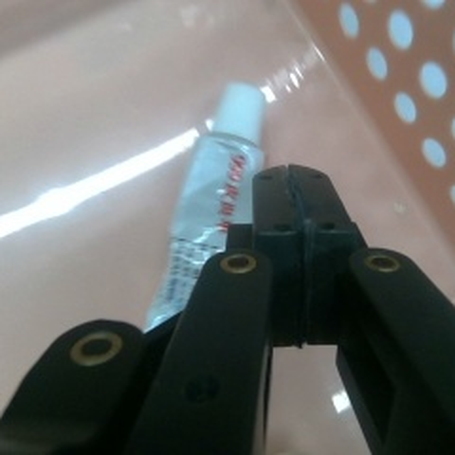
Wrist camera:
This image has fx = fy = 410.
Input: In the image, does the white cap located at 241,109 appear up or down from the white plastic bottle located at 213,207?
Options: up | down
Output: up
Input: Is the width of the white cap located at 241,109 under 1 inch?
Options: Yes | No
Output: Yes
